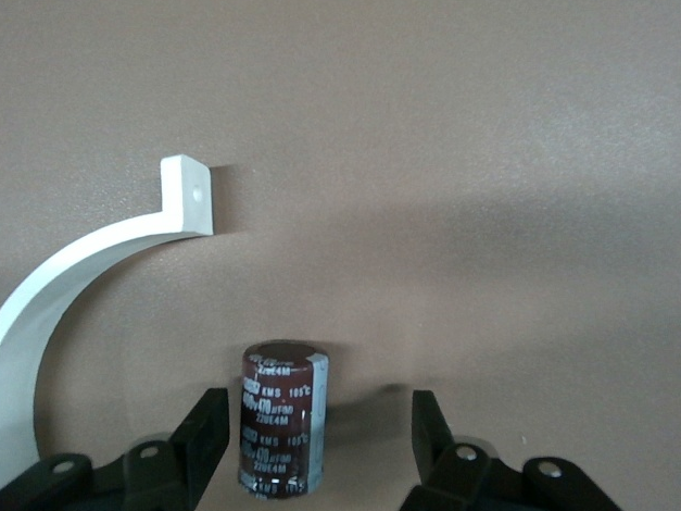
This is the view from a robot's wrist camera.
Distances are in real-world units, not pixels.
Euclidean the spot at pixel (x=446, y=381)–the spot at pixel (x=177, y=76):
152 millimetres
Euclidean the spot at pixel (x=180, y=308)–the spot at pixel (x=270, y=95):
87 millimetres
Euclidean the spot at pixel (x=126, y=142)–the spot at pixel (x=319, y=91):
75 millimetres
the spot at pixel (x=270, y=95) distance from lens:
155 millimetres
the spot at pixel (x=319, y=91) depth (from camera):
154 millimetres
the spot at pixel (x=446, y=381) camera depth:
160 millimetres
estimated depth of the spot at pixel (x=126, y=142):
159 millimetres
